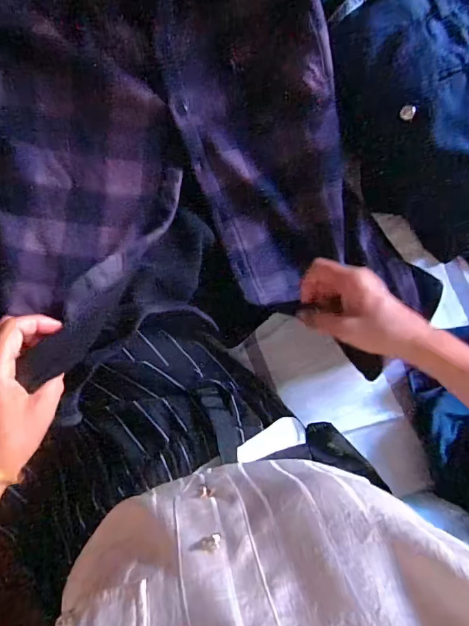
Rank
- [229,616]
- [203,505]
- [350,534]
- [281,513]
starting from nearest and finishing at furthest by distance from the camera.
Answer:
[229,616], [350,534], [281,513], [203,505]

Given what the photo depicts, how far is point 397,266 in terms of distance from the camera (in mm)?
576

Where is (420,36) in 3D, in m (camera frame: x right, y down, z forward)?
(0.200, -0.306, 0.478)

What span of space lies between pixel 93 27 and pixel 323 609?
54.5cm

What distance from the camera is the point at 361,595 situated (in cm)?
20.9

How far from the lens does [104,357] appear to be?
1.444 ft

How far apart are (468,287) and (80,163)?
21.38 inches

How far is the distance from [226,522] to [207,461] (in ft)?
0.366

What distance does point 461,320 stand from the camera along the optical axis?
24.52 inches

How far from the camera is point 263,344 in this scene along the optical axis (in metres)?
0.579

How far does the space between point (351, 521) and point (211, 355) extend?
281 mm

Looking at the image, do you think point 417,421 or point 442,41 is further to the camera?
point 417,421

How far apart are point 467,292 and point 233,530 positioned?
0.506 meters

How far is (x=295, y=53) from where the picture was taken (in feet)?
1.544

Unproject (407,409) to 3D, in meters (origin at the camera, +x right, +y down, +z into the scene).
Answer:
(0.220, 0.123, 0.592)

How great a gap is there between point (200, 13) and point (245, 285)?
0.312 metres

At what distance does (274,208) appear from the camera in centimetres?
53.0

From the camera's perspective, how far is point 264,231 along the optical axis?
534 millimetres

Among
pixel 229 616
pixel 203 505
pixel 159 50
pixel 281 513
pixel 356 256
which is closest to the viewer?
pixel 229 616

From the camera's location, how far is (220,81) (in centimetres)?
48.3

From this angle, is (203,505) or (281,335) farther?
(281,335)

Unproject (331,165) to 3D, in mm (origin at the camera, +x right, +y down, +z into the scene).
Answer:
(112, -179, 514)

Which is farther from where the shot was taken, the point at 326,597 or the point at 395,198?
the point at 395,198
